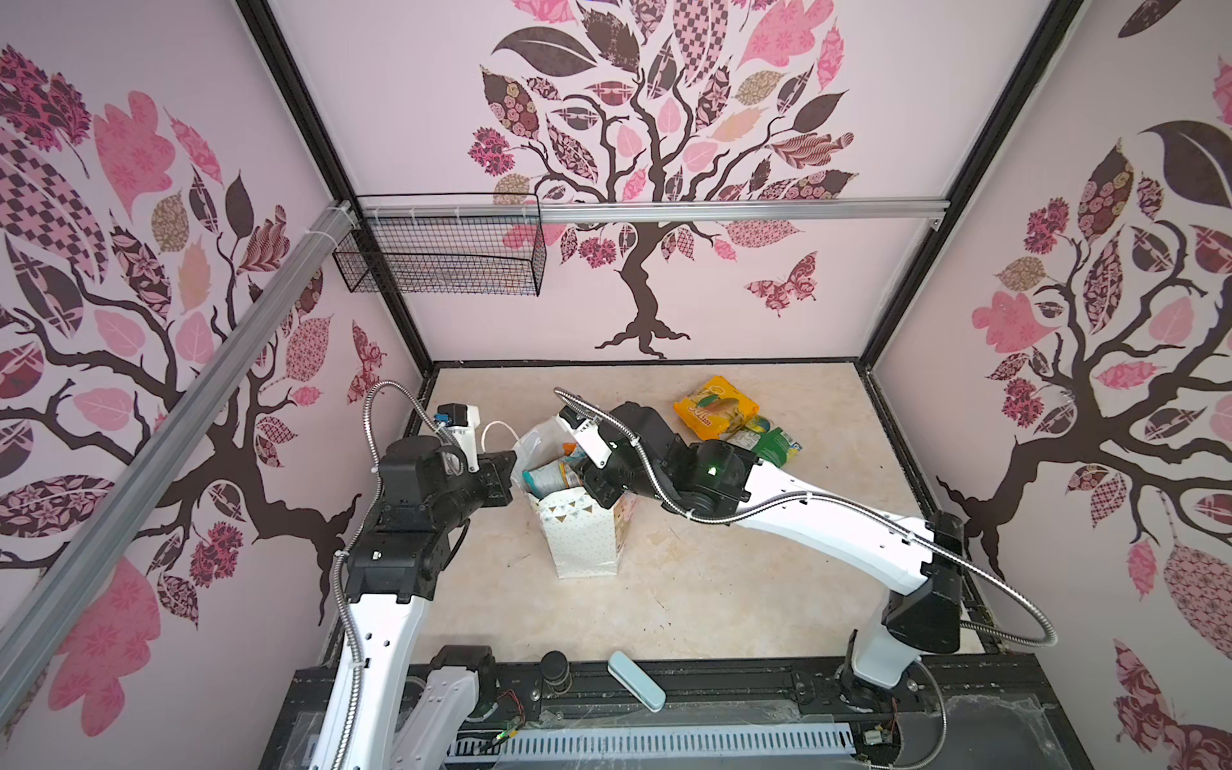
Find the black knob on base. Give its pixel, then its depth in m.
(554, 665), 0.687 m
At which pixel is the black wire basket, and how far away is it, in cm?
(494, 243), 96.4 cm
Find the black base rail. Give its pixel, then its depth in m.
(506, 702), 0.735 m
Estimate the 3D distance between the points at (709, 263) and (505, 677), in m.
0.92
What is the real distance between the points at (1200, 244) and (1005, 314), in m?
0.28
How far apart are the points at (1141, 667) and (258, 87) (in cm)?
151.4
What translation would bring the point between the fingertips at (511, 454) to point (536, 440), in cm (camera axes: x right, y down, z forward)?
2.1, -1.5, 8.9
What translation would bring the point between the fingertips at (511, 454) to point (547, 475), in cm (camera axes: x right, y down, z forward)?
4.1, 4.3, 7.9
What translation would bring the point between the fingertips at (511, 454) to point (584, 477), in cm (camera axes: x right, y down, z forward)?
12.4, 1.6, -11.9
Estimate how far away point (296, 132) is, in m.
0.78
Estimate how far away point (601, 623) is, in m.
0.83
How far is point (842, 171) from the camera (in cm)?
91.1
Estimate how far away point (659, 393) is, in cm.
118.0
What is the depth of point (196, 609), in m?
0.60
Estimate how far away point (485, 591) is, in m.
0.86
